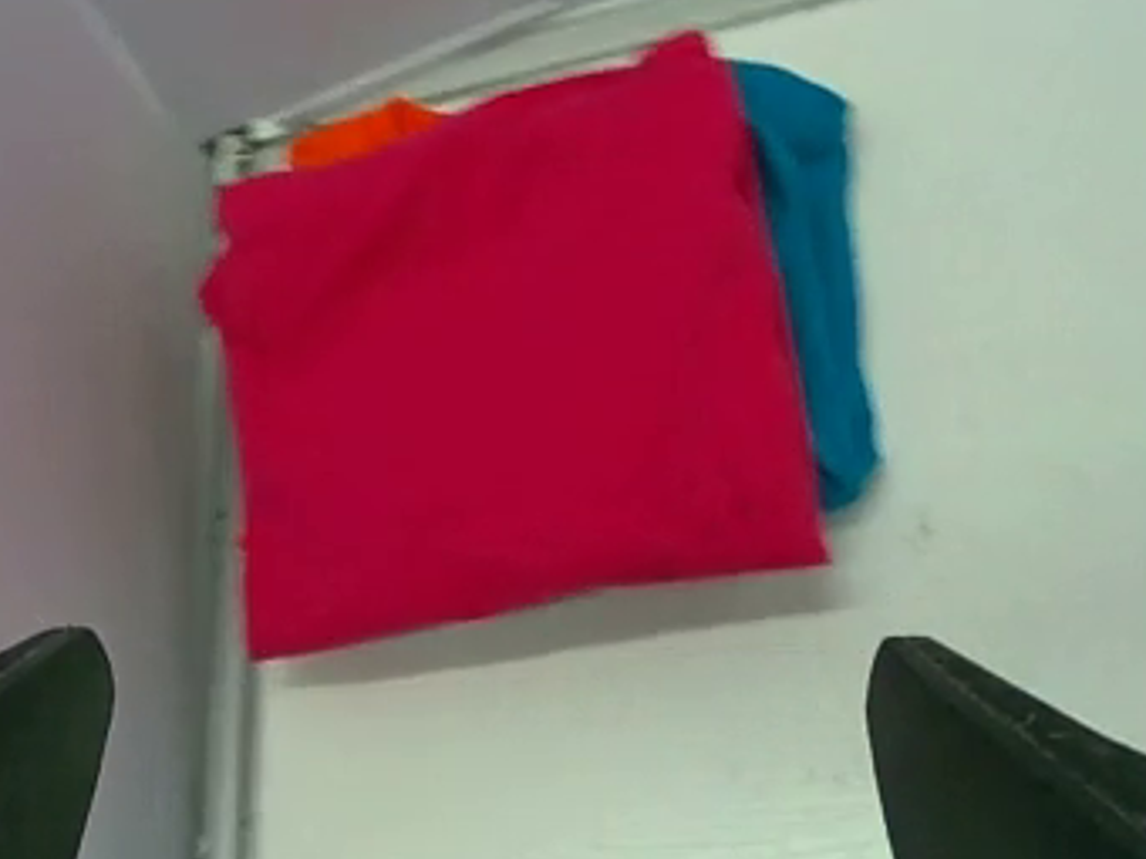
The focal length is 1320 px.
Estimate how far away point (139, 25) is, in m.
0.675
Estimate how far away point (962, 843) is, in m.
0.118
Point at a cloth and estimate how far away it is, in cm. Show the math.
Pixel: (507, 328)
Edge pixels: (229, 391), (781, 295)
Size in pixels = √((781 − 229)² + (391 − 295)²) = 560 px
Real size ≈ 22.9 cm
Distance from the camera = focal length × real size ÷ size in pixels = 1320 × 22.9 ÷ 560 = 54.0 cm
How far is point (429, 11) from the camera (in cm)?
68.5
